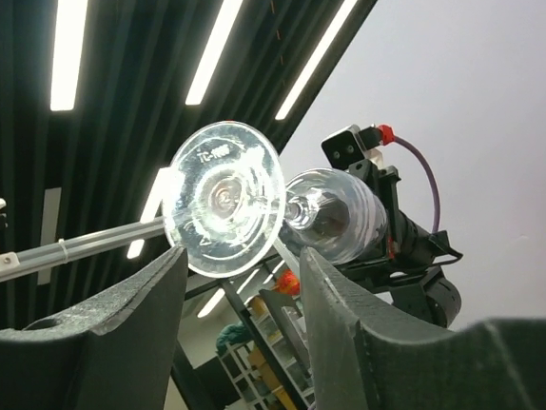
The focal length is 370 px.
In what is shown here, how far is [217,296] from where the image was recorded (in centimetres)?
493.8

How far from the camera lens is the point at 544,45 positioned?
0.535 meters

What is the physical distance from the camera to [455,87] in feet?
2.055

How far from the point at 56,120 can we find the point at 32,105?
14.3 centimetres

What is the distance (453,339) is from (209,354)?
16.652ft

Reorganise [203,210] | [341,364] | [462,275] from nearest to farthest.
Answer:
[341,364]
[203,210]
[462,275]

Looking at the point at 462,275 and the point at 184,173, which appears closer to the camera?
the point at 184,173

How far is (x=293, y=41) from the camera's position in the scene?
259.5 centimetres

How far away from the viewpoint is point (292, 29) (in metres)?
2.490

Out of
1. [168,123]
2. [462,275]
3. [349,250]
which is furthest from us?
[168,123]

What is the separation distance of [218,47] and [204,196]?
216.4 cm

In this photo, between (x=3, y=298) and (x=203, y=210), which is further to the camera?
(x=3, y=298)

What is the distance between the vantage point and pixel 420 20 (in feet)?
2.097

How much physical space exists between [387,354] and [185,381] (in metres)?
4.630

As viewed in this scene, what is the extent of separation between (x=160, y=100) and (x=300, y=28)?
3.628 feet

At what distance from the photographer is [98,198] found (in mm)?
2599

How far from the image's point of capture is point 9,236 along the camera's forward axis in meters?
2.310

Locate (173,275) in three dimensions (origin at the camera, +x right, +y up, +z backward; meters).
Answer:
(-0.032, -0.023, -0.119)

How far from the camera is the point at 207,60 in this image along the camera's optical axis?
2.130 m

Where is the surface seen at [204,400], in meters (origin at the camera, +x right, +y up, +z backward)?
(-0.779, -2.213, -4.110)

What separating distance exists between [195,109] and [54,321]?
2510 mm

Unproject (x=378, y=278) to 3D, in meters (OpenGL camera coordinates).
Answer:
(0.121, -0.085, -0.431)

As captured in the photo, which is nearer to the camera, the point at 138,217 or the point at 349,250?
the point at 349,250
